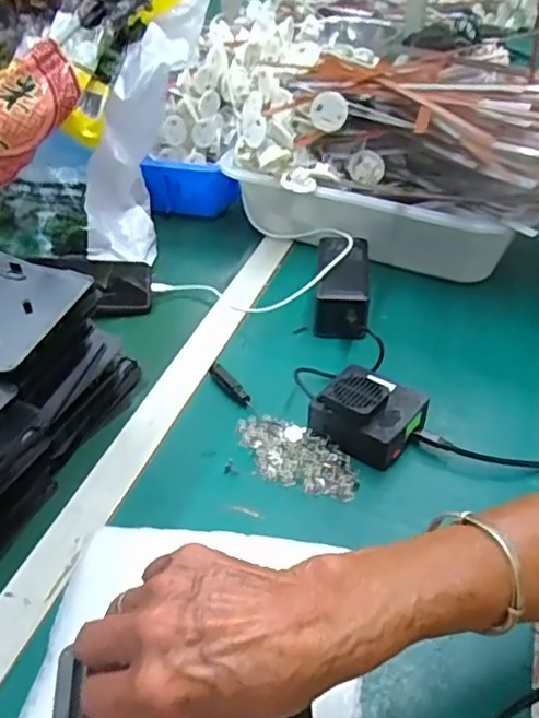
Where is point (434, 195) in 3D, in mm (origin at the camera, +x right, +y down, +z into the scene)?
(176, -175, 716)

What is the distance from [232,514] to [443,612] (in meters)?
0.224

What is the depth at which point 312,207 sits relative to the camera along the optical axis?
2.456 ft

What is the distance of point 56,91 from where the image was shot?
66.6 cm

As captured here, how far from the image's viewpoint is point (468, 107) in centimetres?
65.6

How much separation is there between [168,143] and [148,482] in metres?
0.558

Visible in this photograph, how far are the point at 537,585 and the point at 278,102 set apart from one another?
587 mm

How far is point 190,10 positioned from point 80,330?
404 mm

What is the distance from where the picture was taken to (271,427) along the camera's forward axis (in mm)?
548

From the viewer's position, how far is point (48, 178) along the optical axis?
740mm

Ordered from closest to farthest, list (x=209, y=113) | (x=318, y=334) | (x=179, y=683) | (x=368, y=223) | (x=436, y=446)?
(x=179, y=683), (x=436, y=446), (x=318, y=334), (x=368, y=223), (x=209, y=113)

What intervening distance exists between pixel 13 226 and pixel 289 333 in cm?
33.5

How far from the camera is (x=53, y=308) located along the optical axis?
47.2cm

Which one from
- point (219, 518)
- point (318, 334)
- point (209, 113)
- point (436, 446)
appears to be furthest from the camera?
point (209, 113)

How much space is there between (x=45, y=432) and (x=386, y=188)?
461 millimetres

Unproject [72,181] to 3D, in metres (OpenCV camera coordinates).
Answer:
(-0.228, -0.204, 0.746)

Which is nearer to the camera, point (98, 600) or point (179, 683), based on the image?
point (179, 683)

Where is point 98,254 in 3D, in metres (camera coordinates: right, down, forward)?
(-0.201, -0.123, 0.759)

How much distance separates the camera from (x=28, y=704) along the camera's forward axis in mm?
372

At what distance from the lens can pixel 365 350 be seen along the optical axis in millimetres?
645

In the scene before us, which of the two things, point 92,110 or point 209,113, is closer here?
point 92,110

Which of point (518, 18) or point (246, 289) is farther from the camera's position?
point (518, 18)

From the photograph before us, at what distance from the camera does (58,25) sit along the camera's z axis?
66.1 centimetres
